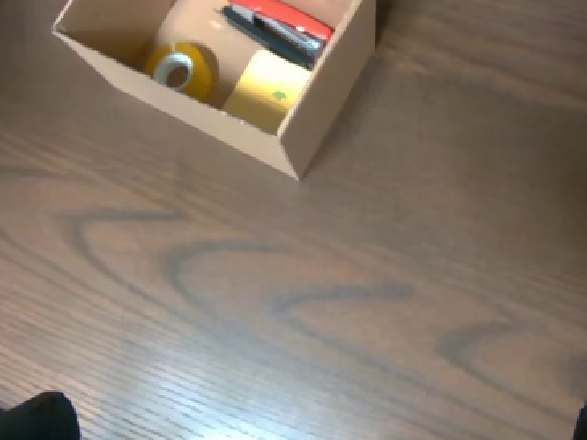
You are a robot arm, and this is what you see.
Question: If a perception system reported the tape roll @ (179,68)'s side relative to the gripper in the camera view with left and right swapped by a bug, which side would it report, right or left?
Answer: right

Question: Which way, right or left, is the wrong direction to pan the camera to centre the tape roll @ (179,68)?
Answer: right

